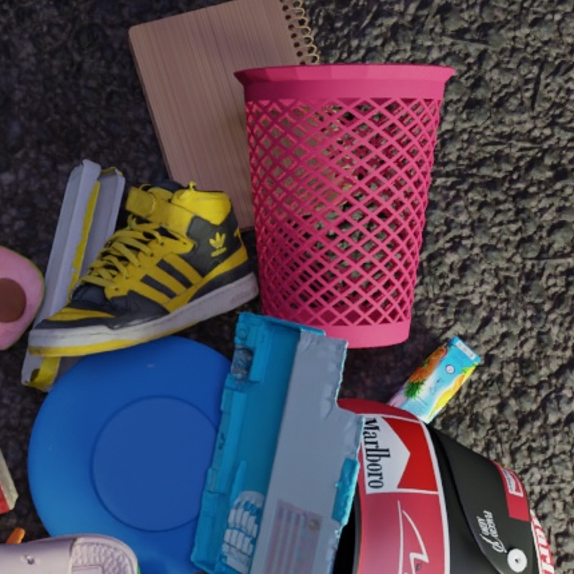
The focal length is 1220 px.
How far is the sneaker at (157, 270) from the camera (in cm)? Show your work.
Opposite edges: (27, 349), (255, 273)
Actual size across the line of sight: about 20.5 cm
Size in the image = sqrt((255 - 27)^2 + (349 - 273)^2) = 240 px
Distance = focal length * actual size / size in the image = 1220 * 20.5 / 240 = 104.2 cm
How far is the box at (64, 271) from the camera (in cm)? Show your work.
Opposite edges: (100, 167), (46, 392)
Actual size across the line of sight: about 20.7 cm
Size in the image = sqrt((100 - 46)^2 + (392 - 167)^2) = 231 px
Distance = focal length * actual size / size in the image = 1220 * 20.7 / 231 = 109.3 cm
